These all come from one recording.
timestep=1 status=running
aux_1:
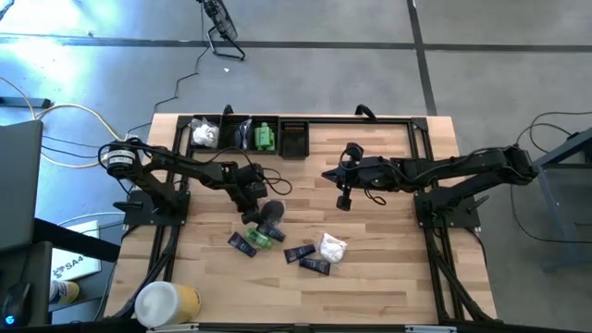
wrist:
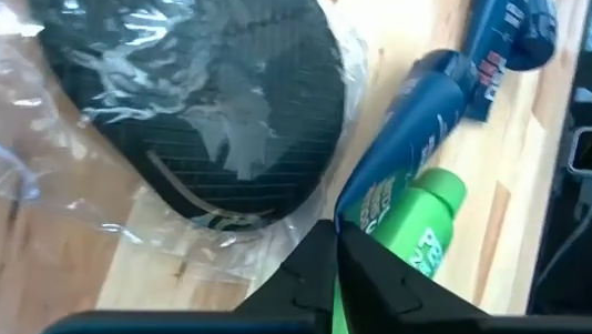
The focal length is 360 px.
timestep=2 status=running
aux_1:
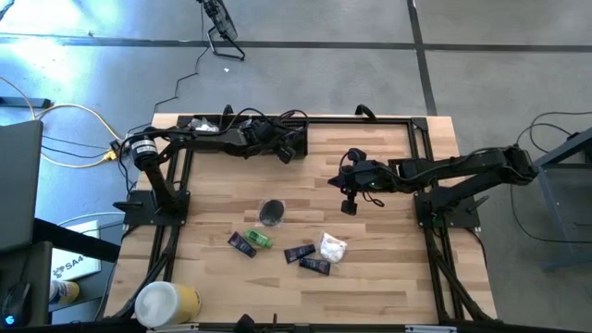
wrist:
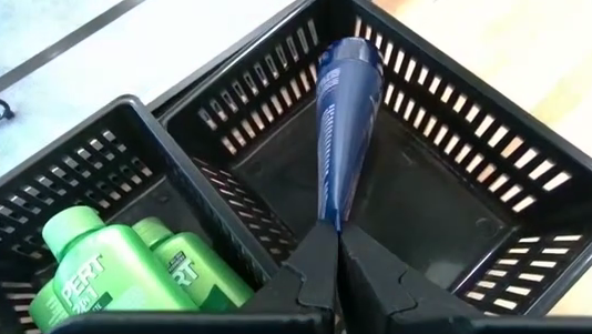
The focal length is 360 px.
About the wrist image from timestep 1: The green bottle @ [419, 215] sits 0.139 m from the camera.
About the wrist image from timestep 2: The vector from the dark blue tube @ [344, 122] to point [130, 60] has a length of 1.449 m.
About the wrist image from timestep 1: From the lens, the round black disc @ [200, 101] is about 0.089 m away.
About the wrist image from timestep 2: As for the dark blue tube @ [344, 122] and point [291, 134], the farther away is point [291, 134].
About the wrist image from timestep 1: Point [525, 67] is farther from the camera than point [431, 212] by 0.075 m.
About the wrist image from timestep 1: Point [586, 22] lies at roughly 0.365 m from the camera.
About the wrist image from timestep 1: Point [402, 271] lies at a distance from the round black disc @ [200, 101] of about 0.061 m.
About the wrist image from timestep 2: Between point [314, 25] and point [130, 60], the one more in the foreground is point [314, 25].
